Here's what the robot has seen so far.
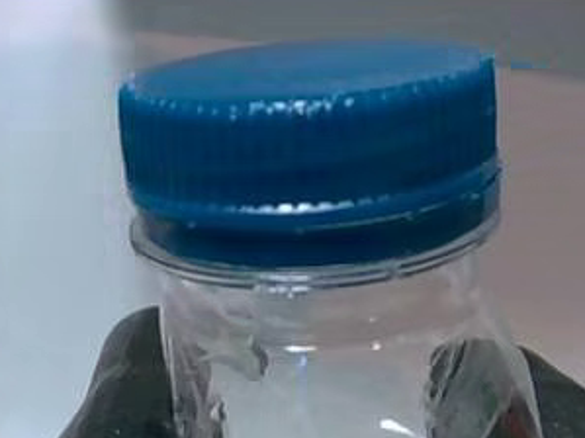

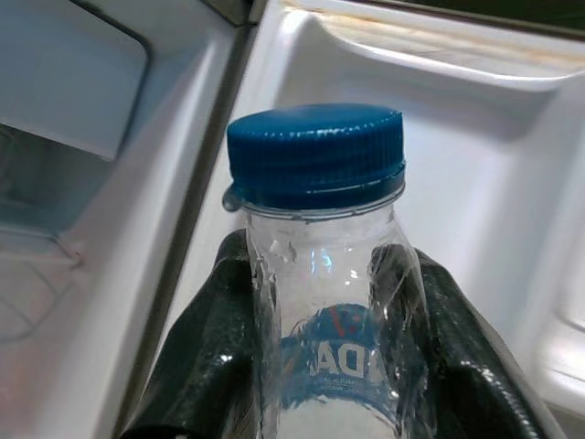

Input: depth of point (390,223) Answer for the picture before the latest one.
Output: 0.062 m
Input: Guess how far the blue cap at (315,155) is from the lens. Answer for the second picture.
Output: 0.058 m
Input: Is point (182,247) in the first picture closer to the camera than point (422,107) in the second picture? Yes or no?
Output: yes
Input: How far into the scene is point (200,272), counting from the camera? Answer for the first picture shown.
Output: 0.066 m
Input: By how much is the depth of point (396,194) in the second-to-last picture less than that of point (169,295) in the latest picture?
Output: 0.213 m
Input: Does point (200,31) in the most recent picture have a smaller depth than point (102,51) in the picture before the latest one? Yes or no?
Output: no
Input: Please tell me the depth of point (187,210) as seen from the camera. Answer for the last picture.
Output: 0.281 m
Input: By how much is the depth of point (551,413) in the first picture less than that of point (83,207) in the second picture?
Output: 0.300 m
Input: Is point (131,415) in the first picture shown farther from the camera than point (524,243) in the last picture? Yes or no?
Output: no
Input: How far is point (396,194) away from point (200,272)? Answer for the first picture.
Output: 0.018 m
